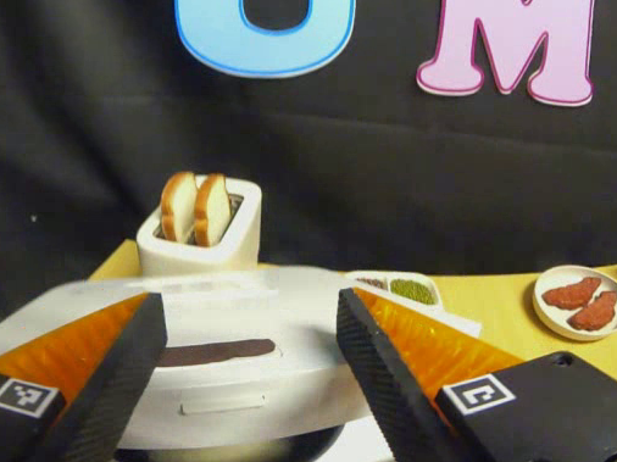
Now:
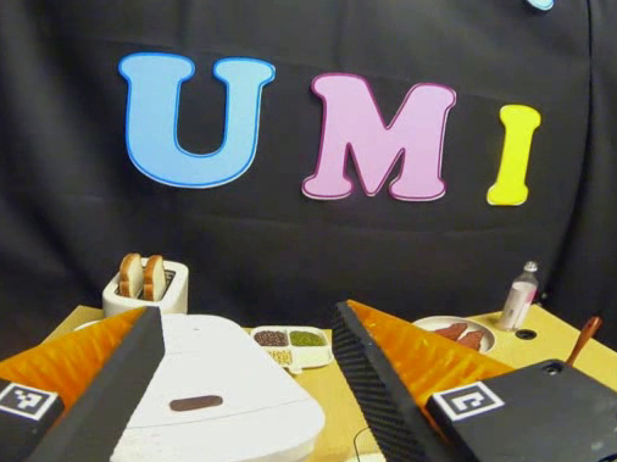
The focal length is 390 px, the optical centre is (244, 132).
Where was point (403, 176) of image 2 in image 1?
[544, 69]
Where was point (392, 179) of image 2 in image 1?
[531, 73]
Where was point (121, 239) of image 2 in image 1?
[177, 151]
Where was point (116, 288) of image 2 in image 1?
[157, 226]
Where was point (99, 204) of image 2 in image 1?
[148, 106]
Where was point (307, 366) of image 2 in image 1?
hidden
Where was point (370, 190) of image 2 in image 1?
[504, 86]
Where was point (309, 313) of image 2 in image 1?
[416, 255]
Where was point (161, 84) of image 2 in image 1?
out of view
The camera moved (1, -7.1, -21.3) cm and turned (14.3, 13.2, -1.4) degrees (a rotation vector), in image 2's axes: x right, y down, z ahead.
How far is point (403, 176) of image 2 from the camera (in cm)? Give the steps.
Same point in image 1: (544, 69)
Lens distortion: too large to triangulate
Depth by eye ≈ 81.5 cm
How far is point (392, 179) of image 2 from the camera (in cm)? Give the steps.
Same point in image 1: (531, 73)
Lens distortion: too large to triangulate
Depth by eye ≈ 82.4 cm
